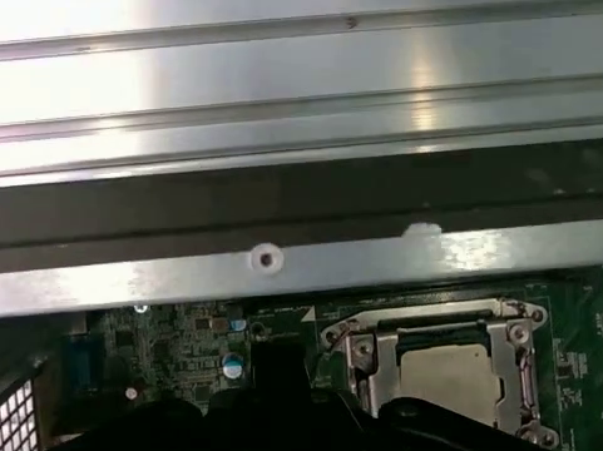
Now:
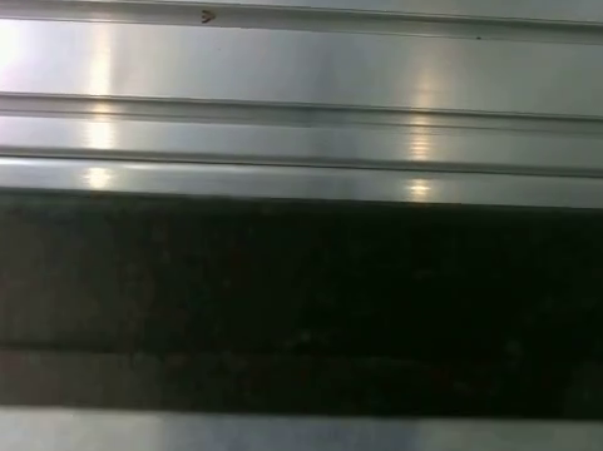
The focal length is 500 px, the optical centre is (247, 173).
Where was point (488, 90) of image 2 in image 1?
[589, 58]
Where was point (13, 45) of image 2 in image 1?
[197, 66]
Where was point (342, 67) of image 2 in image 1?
[469, 53]
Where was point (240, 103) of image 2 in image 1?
[389, 93]
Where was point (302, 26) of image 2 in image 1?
[432, 23]
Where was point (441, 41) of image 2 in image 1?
[546, 22]
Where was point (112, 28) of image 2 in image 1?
[277, 42]
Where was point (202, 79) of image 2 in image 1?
[356, 77]
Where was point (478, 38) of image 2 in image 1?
[576, 16]
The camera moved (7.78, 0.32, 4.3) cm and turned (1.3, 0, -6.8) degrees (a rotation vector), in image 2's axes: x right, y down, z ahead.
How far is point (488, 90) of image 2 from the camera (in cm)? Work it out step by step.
Same point in image 1: (589, 58)
Lens distortion: small
With the camera's turn undone = (589, 58) rotated by (-1.3, 0, 6.8) degrees = (598, 111)
Shift in x = 598 - 488 = 110 px
Pixels from centre = 598 - 247 = 351 px
Depth = (focal length * move right - pixels from centre * move ahead) / shift = (500 * 7.78 - 351 * 4.3) / 110 = (3890 - 1509.3) / 110 = 2380.7 / 110 = 21.6 cm
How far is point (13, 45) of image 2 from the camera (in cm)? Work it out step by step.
Same point in image 1: (197, 66)
Lens distortion: small
With the camera's turn undone = (197, 66) rotated by (-1.3, 0, 6.8) degrees = (210, 73)
Shift in x = 210 - 13 = 197 px
Pixels from centre = 210 - 247 = -37 px
Depth = (focal length * move right - pixels from centre * move ahead) / shift = (500 * 7.78 - (-37) * 4.3) / 197 = (3890 - (-159.1)) / 197 = 4049.1 / 197 = 20.6 cm
